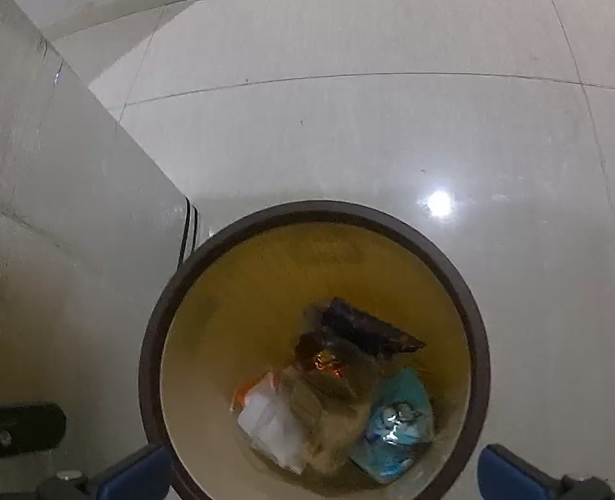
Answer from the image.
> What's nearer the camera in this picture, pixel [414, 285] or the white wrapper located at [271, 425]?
pixel [414, 285]
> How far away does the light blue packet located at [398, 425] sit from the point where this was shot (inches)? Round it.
16 inches
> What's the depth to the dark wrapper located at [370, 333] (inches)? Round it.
17 inches
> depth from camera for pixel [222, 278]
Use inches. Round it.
15 inches
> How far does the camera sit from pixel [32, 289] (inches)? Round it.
13 inches
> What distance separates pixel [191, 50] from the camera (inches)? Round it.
33 inches
